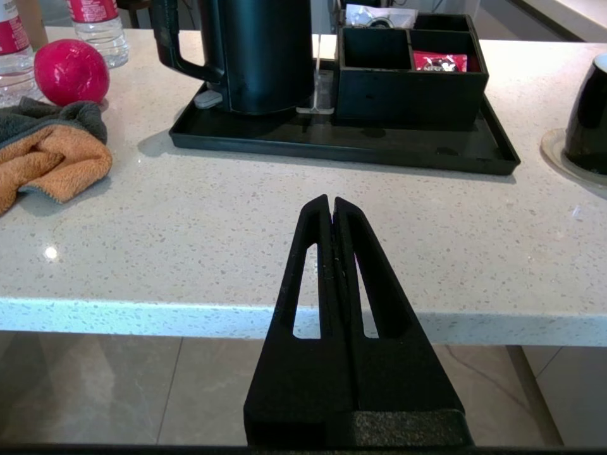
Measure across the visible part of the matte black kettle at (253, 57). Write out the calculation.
Real span ≈ 16.5 cm
Opposite edges: (159, 57), (312, 57)
Span in pixels = 312 − 159 = 153 px
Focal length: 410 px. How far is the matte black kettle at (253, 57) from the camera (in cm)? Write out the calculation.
Depth = focal length × real span ÷ span in pixels = 410 × 16.5 ÷ 153 = 44.2 cm
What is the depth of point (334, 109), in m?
0.493
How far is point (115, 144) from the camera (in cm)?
44.5
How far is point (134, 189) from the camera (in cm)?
38.8
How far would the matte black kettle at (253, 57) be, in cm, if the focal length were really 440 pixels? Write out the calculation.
Depth = focal length × real span ÷ span in pixels = 440 × 16.5 ÷ 153 = 47.5 cm
